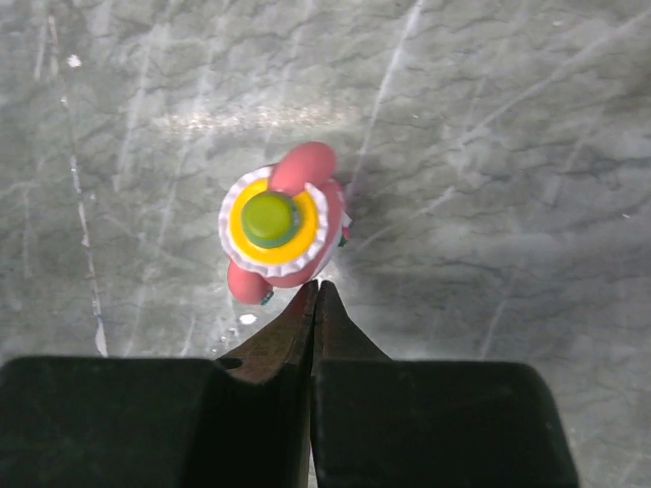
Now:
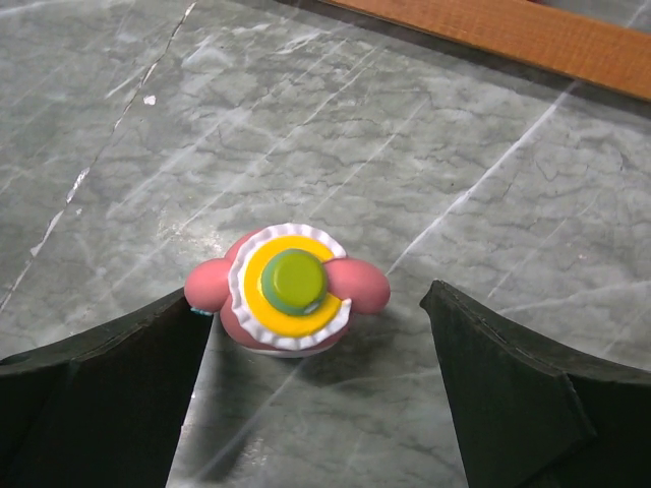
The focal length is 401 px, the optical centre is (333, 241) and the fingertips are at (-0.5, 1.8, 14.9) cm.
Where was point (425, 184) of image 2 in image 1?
[370, 18]
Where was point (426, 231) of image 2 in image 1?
[390, 70]
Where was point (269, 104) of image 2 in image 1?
[179, 5]
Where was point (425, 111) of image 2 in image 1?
out of view
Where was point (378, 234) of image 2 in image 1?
[346, 96]
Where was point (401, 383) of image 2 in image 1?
[417, 220]
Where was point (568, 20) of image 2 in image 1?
out of view
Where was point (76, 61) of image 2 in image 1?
out of view
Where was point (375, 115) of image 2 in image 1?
out of view
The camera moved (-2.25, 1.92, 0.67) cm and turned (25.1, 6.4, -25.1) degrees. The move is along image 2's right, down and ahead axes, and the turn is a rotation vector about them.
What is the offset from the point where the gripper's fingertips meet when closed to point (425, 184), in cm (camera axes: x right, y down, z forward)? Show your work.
Match in image 1: (370, 18)
Lens distortion: small
Without the rotation = (370, 18) rotated by (-25.1, -6.4, 25.1) degrees = (368, 232)
Parallax in x = 368 - 425 = -57 px
Pixels from centre = 368 - 333 = 35 px
Depth = (focal length * move right - pixels from centre * move ahead) / parallax = (401 * (-2.25) - 35 * 0.67) / (-57) = (-902.25 - 23.45) / (-57) = -925.7 / (-57) = 16.2 cm
Right of the camera = (x - centre x) * depth / focal length = (425 - 333) * 16.2 / 401 = 3.7 cm
Down from the camera = (y - centre y) * depth / focal length = (184 - 241) * 16.2 / 401 = -2.3 cm
From the fingertips = (right, down, depth) - fingertips = (3.7, -2.3, 16.2) - (-0.5, 1.8, 14.9) = (4.2, -4.1, 1.3) cm
Between the fingers? no
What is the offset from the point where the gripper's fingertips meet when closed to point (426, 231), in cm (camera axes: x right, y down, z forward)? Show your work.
Match in image 1: (390, 70)
Lens distortion: small
Without the rotation = (390, 70) rotated by (-25.1, -6.4, 25.1) degrees = (368, 278)
Parallax in x = 368 - 426 = -58 px
Pixels from centre = 368 - 333 = 35 px
Depth = (focal length * move right - pixels from centre * move ahead) / parallax = (401 * (-2.25) - 35 * 0.67) / (-58) = (-902.25 - 23.45) / (-58) = -925.7 / (-58) = 16.0 cm
Right of the camera = (x - centre x) * depth / focal length = (426 - 333) * 16.0 / 401 = 3.7 cm
Down from the camera = (y - centre y) * depth / focal length = (231 - 241) * 16.0 / 401 = -0.4 cm
From the fingertips = (right, down, depth) - fingertips = (3.7, -0.4, 16.0) - (-0.5, 1.8, 14.9) = (4.2, -2.2, 1.1) cm
Between the fingers? no
